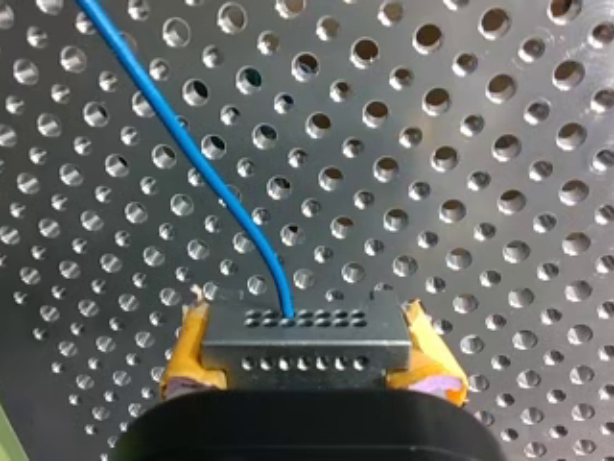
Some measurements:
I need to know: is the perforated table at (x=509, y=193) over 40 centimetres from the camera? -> No
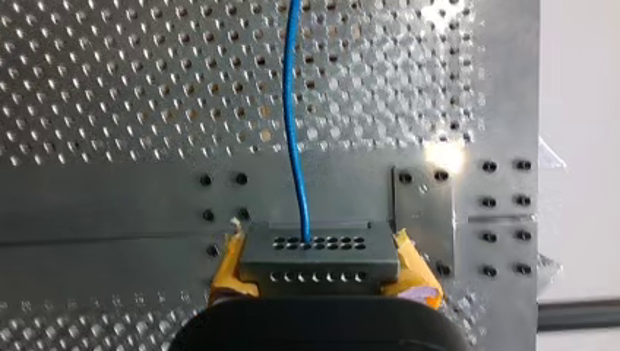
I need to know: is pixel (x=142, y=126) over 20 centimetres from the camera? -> Yes
